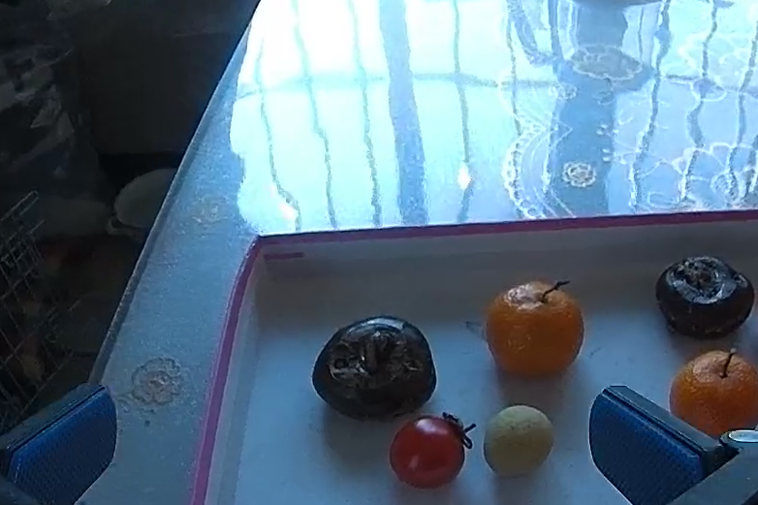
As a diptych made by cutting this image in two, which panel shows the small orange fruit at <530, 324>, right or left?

Right.

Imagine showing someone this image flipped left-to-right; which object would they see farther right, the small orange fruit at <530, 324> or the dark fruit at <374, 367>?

The dark fruit.

